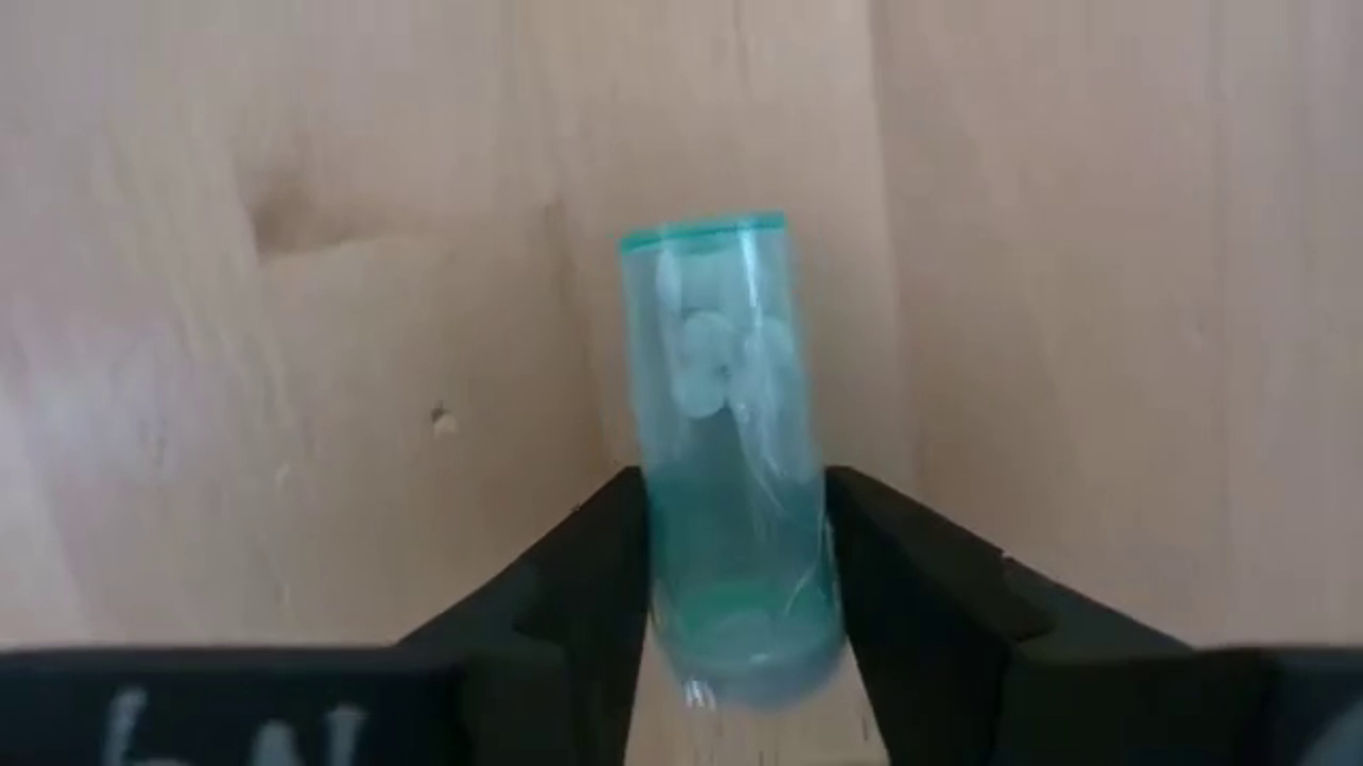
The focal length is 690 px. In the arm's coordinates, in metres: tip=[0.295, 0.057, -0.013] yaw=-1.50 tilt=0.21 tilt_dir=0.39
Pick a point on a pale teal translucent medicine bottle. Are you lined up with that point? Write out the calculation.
Pale teal translucent medicine bottle: at (720, 405)
Spot straight below the gripper: (746, 498)
Gap right in the image ≈ -0.004 m
Gap up in the image ≈ 0.019 m
Image right, in the arm's axes = (cos(yaw), sin(yaw)) = (cos(-1.50), sin(-1.50)) = (0.071, -0.997)
Image up, in the arm's axes = (-sin(yaw), cos(yaw)) = (0.997, 0.071)
Move = gap right × image right + gap up × image up = -0.004 × (0.071, -0.997) + 0.019 × (0.997, 0.071) = (0.019, 0.005) m
Goal = tip + move = (0.295, 0.057) + (0.019, 0.005) = (0.314, 0.062) m
Length of the move = √(0.019² + 0.005²) = 0.01965 m
Lined up (within 0.02 m)? 0.01965 < 0.02, so yes
